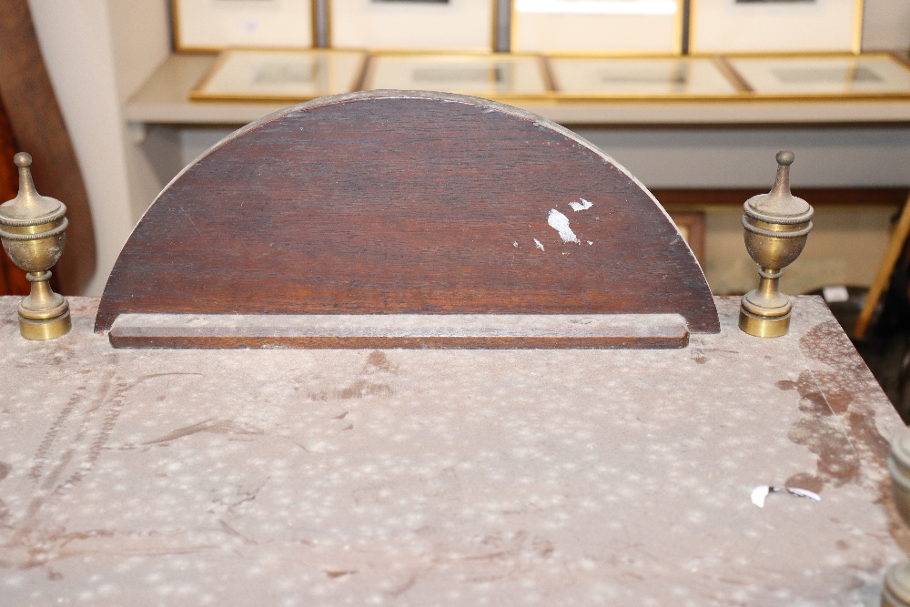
Query: The brass urn finial @ 773,251 or the small white paper scrap @ 791,490, farther from camera?
Result: It would be the brass urn finial.
Query: What is the depth value of the spot at 259,442? Report lengths in centimetres. Round it.
Result: Roughly 84 cm from the viewpoint.
Query: How far is the semicircular wooden panel from where the picture was taken? Report lengths in centimetres. Round it.
Result: Depth: 92 cm.
Query: depth from camera for the wooden plinth edge
Report lengths in centimetres. Round it.
Result: Depth: 92 cm.
Query: What distance separates the spot at 510,163 from the camera? Report lengths in centimetres. Round it.
Result: About 90 cm.
Query: Can you measure the small white paper scrap @ 791,490 to the semicircular wooden panel @ 405,218? Report lengths in centimetres. Round it.
Result: About 27 cm, straight-line.
